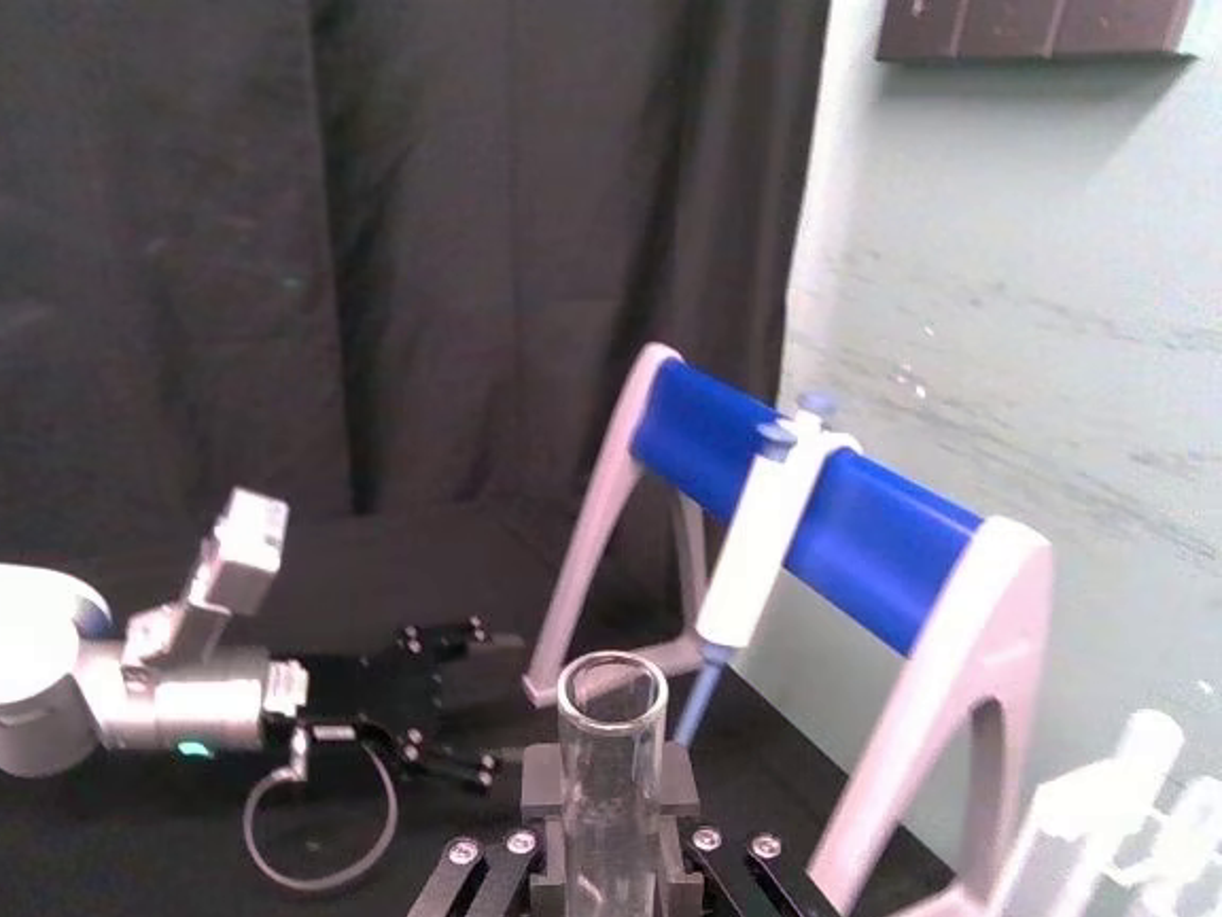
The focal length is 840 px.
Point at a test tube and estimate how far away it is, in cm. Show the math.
Pixel: (612, 690)
Endpoints: (563, 796), (658, 796)
Apparent size = 658 - 563 = 95 px
Actual size ~ 1.6 cm
Depth = focal length * actual size / apparent size = 840 * 1.6 / 95 = 14.1 cm
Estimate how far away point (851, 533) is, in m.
0.406
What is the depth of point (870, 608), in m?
0.392
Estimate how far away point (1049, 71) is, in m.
0.673
